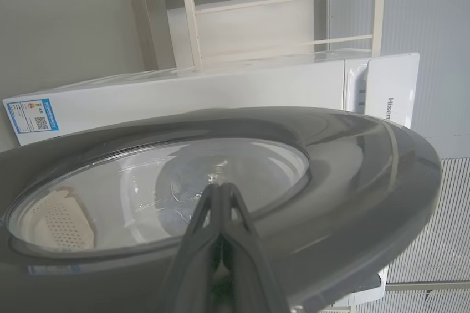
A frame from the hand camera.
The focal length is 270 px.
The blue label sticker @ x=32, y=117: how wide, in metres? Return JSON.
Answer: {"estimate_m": 0.069}
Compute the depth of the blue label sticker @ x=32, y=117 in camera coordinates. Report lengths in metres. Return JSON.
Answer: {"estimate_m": 0.565}
